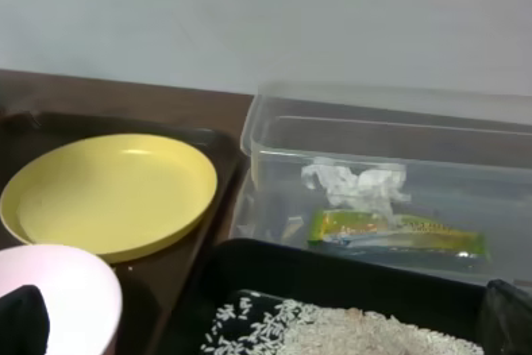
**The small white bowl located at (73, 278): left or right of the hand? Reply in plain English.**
The small white bowl located at (73, 278) is positioned to the gripper's left.

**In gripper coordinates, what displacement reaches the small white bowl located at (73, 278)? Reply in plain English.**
The fingertips will meet the small white bowl located at (73, 278) after a gripper-frame move of 113 mm to the left, 107 mm down and 144 mm forward.

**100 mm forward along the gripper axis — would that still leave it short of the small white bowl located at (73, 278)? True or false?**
true

